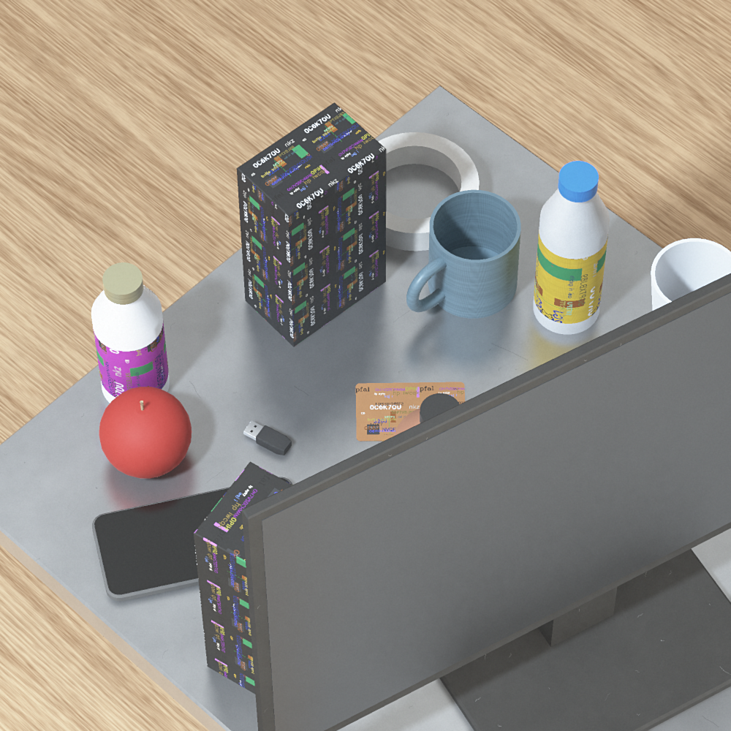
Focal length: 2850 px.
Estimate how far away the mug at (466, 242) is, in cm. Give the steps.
True span ≈ 10.2 cm
Opposite edges: (458, 316), (473, 190)
Span in the image = √((473 - 458)² + (316 - 190)²) = 127 px
Distance from the camera = focal length × true span / span in the image = 2850 × 10.2 / 127 = 228.9 cm
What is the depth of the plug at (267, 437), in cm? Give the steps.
True span ≈ 3.9 cm
Opposite edges: (247, 427), (289, 449)
Span in the image = √((289 - 247)² + (449 - 427)²) = 47 px
Distance from the camera = focal length × true span / span in the image = 2850 × 3.9 / 47 = 236.5 cm
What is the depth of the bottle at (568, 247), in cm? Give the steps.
True span ≈ 5.2 cm
Opposite edges: (538, 244), (605, 251)
Span in the image = √((605 - 538)² + (251 - 244)²) = 67 px
Distance from the camera = focal length × true span / span in the image = 2850 × 5.2 / 67 = 221.2 cm
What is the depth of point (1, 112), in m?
3.340
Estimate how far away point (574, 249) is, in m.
2.187
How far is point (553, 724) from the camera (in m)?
2.075
